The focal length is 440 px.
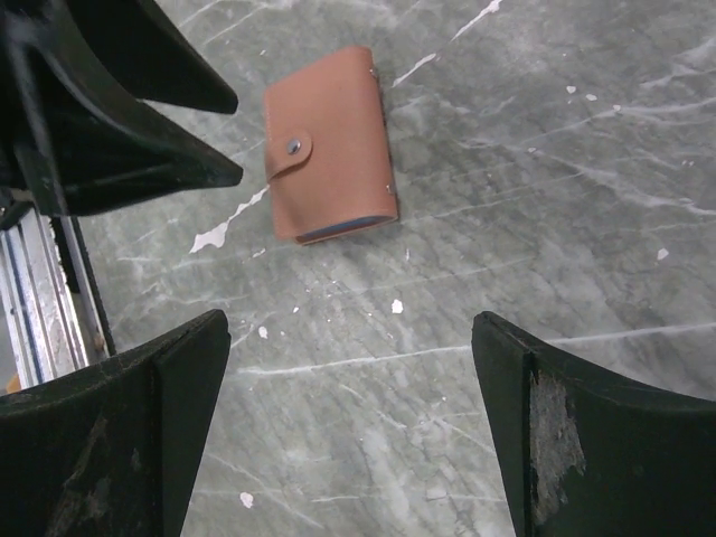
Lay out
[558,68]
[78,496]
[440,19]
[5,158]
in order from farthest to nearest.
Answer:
[440,19] → [558,68] → [5,158] → [78,496]

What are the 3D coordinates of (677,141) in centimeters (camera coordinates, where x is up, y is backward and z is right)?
(5.7, -20.1, 14.4)

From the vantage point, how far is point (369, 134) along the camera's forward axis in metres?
0.248

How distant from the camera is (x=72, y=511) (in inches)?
2.69

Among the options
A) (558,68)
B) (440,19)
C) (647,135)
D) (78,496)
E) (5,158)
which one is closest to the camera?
(78,496)

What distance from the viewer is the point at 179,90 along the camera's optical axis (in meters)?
0.220

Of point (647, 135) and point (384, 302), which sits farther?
point (384, 302)

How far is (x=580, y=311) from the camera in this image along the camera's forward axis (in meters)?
0.210

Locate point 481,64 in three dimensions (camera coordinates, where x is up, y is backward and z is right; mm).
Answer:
(112, -245, 64)

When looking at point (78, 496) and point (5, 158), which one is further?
point (5, 158)

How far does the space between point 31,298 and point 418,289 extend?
371mm

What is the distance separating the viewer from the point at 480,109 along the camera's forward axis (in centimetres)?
24.2

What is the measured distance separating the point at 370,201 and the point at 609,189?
119 millimetres

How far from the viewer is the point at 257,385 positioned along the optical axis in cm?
28.5

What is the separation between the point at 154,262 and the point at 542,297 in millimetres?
278

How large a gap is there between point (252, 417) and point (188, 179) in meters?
0.159

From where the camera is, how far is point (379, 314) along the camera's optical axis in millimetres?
254

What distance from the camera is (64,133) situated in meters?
0.161

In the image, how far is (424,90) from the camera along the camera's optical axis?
0.844 feet

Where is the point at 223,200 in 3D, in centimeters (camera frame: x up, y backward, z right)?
(4.6, -31.5, -10.3)

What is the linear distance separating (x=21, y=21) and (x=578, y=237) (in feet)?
0.733

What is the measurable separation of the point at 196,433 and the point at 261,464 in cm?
18.5

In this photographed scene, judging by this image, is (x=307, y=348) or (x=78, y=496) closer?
(x=78, y=496)
